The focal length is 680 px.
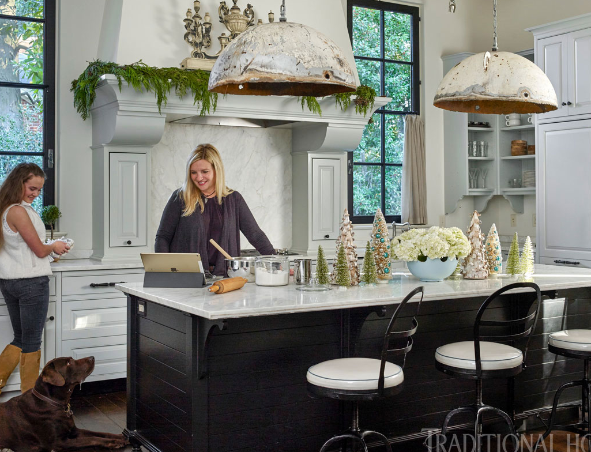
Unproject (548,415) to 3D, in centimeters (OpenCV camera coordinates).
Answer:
(152, 113, 408)

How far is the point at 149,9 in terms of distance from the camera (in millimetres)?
4979

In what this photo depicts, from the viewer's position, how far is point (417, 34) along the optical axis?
686 cm

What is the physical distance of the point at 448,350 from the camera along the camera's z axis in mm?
3248

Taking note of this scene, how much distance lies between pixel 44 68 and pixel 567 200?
4.35 metres

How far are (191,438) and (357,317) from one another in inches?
37.2

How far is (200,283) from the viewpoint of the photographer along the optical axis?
3372 mm

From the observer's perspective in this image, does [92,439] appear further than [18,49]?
No

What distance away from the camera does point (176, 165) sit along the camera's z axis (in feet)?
18.2

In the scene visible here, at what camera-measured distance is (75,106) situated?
17.0 ft

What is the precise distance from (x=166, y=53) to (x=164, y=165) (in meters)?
0.90

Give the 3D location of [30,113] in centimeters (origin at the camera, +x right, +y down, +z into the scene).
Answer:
(-200, -85, 521)

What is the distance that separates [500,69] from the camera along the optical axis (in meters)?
3.40

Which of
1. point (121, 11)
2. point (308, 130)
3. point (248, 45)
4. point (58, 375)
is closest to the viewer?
point (248, 45)

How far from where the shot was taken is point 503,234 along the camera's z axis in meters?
7.06

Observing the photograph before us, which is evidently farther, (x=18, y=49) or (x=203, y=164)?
(x=18, y=49)

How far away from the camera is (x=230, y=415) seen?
3.02 meters

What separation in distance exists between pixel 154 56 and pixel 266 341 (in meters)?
2.72

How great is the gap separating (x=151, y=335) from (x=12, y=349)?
1.36 m

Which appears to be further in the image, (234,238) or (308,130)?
(308,130)

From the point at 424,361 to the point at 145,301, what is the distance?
1451 millimetres

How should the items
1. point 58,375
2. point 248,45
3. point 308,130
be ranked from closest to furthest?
point 248,45 → point 58,375 → point 308,130

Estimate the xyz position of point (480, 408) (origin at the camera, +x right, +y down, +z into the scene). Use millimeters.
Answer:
(888, 875, 3271)
